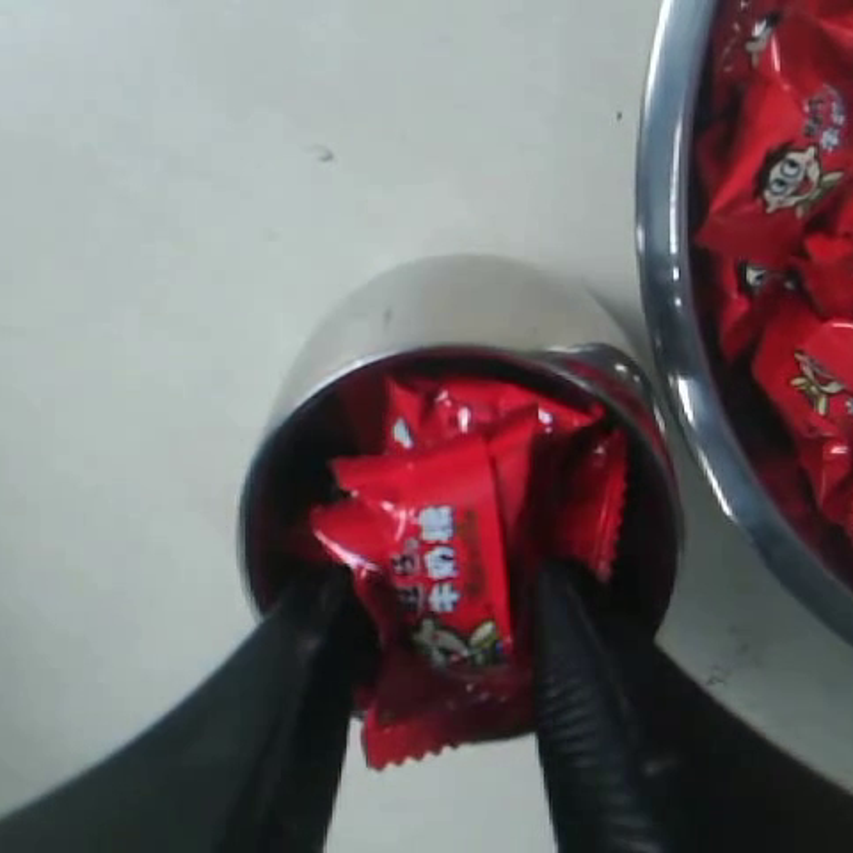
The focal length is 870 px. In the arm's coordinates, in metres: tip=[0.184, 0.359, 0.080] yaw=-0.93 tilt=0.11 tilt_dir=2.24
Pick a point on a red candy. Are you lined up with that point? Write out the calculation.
Red candy: pixel (439, 578)
Where the gripper would land: (446, 621)
Gap right in the picture ≈ -0.001 m
Gap up in the picture ≈ 0.007 m
Picture right, in the arm's axes = (cos(yaw), sin(yaw)) = (cos(-0.93), sin(-0.93)) = (0.598, -0.802)
Picture up, in the arm's axes = (-sin(yaw), cos(yaw)) = (0.802, 0.598)
Move = gap right × picture right + gap up × picture up = -0.001 × (0.598, -0.802) + 0.007 × (0.802, 0.598) = (0.005, 0.005) m
Target = tip + move = (0.184, 0.359) + (0.005, 0.005) = (0.189, 0.364) m
Distance to move = √(0.005² + 0.005²) = 0.007 m
Lined up (within 0.02 m)? 0.007 < 0.02, so yes
